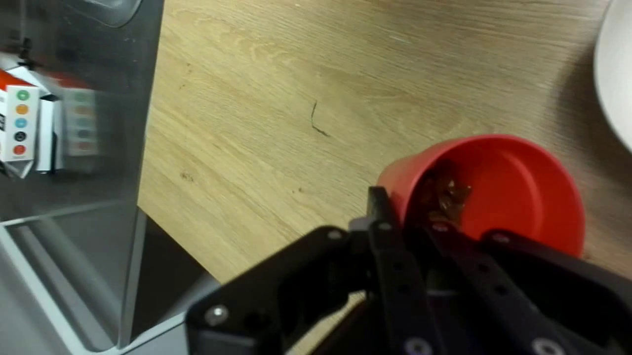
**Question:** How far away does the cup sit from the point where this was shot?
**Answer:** 18.0 centimetres.

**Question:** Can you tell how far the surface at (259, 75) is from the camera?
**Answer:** 40.6 centimetres.

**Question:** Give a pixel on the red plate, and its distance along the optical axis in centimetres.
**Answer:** No red plate in view.

